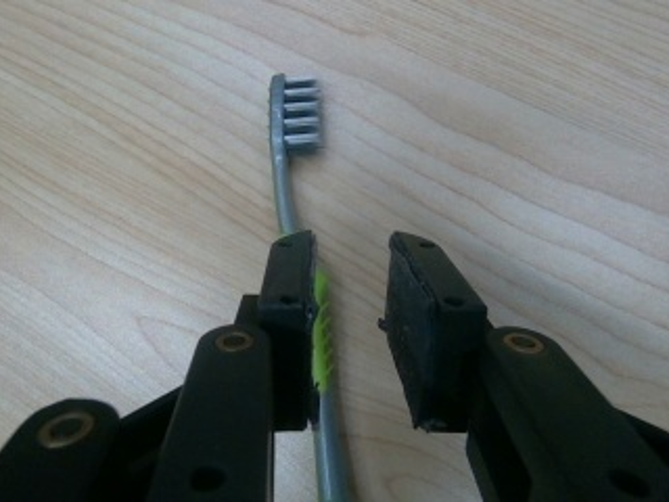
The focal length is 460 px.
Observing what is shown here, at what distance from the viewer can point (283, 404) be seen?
0.264 feet

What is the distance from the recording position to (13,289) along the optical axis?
0.158 m

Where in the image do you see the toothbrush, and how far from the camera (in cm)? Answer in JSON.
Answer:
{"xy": [295, 116], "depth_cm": 15.3}

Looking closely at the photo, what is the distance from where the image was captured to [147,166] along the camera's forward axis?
0.533 feet

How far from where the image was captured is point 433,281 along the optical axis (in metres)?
0.085

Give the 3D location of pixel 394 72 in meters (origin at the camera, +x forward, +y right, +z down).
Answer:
(0.163, 0.021, -0.064)

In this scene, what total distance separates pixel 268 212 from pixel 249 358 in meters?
0.094

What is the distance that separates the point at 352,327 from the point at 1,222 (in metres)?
0.136

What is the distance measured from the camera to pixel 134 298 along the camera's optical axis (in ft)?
0.509

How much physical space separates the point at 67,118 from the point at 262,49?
0.259 feet

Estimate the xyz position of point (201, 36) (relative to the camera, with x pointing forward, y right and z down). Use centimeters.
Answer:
(17.0, -5.1, -8.2)

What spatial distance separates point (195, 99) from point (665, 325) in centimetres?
17.4

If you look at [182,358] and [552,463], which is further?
[182,358]

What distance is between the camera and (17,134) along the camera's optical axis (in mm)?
167

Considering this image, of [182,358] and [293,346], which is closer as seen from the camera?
[293,346]

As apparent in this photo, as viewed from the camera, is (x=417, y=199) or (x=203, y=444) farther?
(x=417, y=199)

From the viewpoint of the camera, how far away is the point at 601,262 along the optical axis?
15.0 centimetres

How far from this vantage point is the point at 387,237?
154mm
